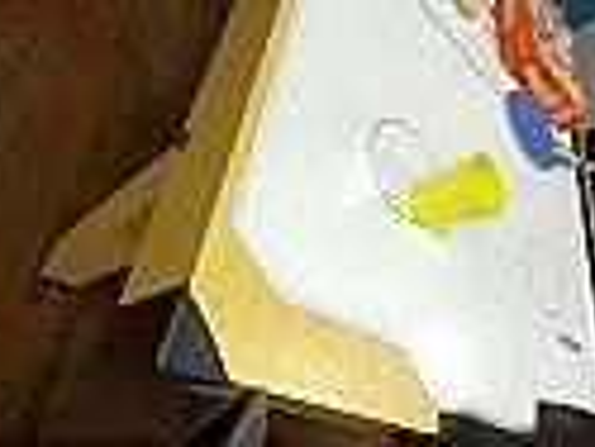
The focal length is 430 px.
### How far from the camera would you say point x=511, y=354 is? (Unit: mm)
roughly 541 mm

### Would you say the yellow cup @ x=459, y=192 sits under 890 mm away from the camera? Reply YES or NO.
YES

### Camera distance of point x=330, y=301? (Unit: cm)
roughly 37.1 cm

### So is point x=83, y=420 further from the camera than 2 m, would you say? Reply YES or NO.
NO

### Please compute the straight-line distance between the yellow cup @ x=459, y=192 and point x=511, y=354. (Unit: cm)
roughly 25.6 cm

